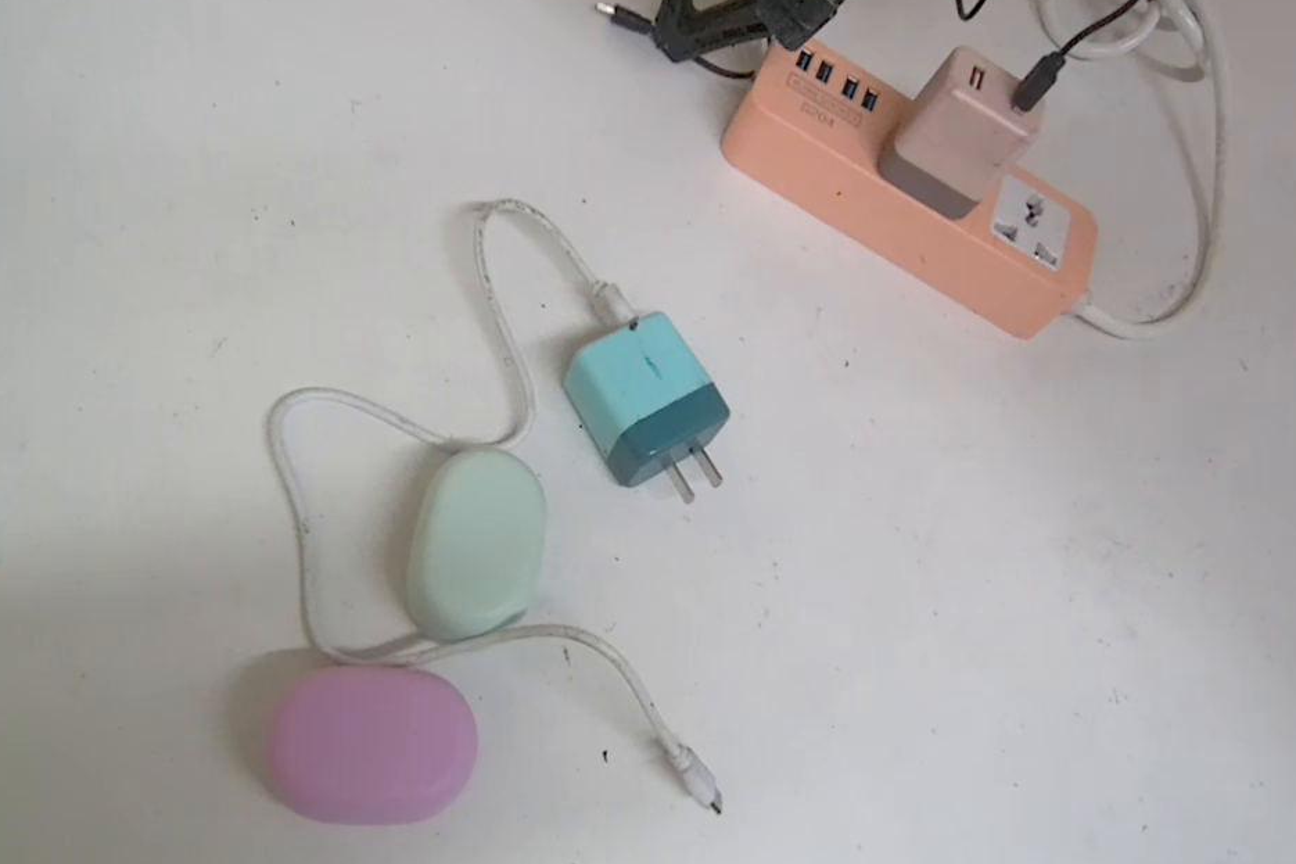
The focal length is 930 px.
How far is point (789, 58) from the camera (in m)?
0.38
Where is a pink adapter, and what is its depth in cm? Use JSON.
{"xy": [961, 133], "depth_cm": 33.3}
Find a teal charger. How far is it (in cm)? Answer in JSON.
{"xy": [645, 397], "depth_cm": 31.0}
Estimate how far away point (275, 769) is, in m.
0.25
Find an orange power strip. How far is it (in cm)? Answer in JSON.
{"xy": [836, 176], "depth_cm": 37.3}
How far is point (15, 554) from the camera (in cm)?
26.8
